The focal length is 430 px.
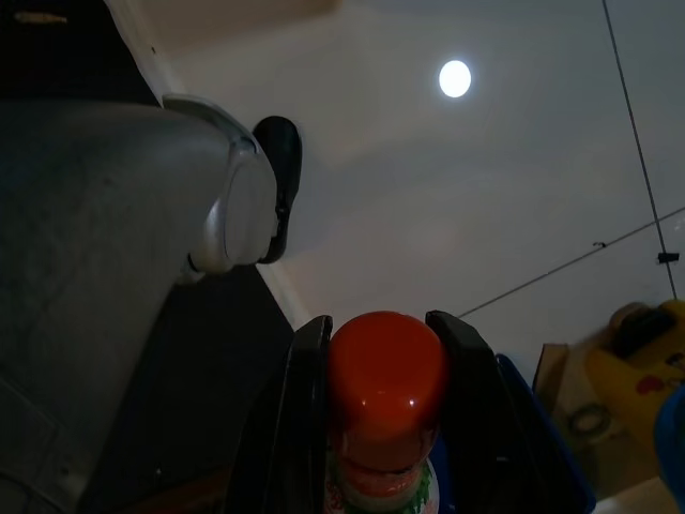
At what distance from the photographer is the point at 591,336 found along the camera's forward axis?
28.07 inches

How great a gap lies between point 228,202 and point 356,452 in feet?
0.638

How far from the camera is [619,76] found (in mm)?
618

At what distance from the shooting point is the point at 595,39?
1.957ft

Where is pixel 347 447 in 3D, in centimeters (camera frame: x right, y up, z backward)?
(0.1, -3.7, -8.3)

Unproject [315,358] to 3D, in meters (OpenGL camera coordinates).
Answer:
(-0.005, -0.019, -0.079)

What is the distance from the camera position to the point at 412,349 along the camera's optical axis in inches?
3.24

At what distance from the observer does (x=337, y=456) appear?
0.297 ft

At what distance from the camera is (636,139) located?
64.3 centimetres

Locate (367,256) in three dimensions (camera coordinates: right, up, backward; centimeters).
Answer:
(3.7, -0.7, -65.8)

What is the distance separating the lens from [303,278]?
2.168 ft

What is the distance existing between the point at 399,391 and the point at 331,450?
1.01 inches

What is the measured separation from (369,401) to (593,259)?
28.34 inches

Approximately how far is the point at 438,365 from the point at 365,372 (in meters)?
0.014

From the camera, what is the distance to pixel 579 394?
0.735 m

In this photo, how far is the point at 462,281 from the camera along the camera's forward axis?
0.672 m

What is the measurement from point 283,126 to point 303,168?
66 millimetres

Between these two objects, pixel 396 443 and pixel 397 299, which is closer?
pixel 396 443

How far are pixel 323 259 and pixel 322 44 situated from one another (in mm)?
296

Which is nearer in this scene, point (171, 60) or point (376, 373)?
point (376, 373)

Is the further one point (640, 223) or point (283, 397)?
point (640, 223)
